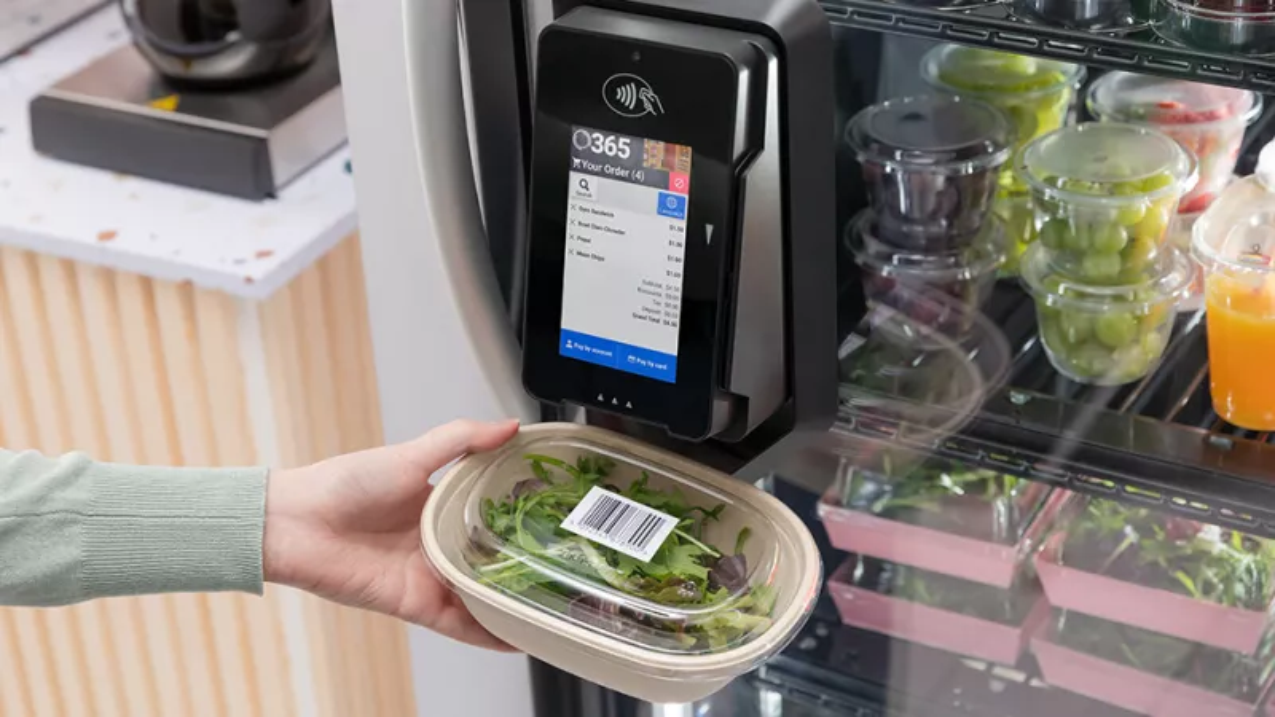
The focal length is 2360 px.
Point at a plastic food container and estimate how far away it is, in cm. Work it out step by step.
Pixel: (603, 564)
Edge pixels: (427, 507), (807, 612)
Apparent size = √((807 - 427)² + (612 - 507)²) = 394 px
Actual size ≈ 20.4 cm
Distance from the camera = focal length × actual size / apparent size = 2360 × 20.4 / 394 = 122.2 cm
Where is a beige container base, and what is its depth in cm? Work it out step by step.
Pixel: (606, 647)
Edge pixels: (421, 545), (804, 619)
Apparent size = √((804 - 421)² + (619 - 545)²) = 390 px
Actual size ≈ 19.9 cm
Distance from the camera = focal length × actual size / apparent size = 2360 × 19.9 / 390 = 120.4 cm
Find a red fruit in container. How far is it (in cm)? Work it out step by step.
Pixel: (1184, 117)
Edge pixels: (1108, 74), (1239, 150)
Apparent size = √((1239 - 1108)² + (150 - 74)²) = 151 px
Actual size ≈ 8.8 cm
Distance from the camera = focal length × actual size / apparent size = 2360 × 8.8 / 151 = 137.5 cm
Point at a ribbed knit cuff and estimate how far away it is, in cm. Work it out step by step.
Pixel: (174, 531)
Edge pixels: (83, 537), (263, 523)
Apparent size = √((263 - 83)² + (537 - 523)²) = 181 px
Actual size ≈ 10.1 cm
Distance from the camera = focal length × actual size / apparent size = 2360 × 10.1 / 181 = 131.7 cm
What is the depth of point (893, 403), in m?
1.328
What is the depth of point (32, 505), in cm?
131.9
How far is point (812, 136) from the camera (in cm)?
116.5
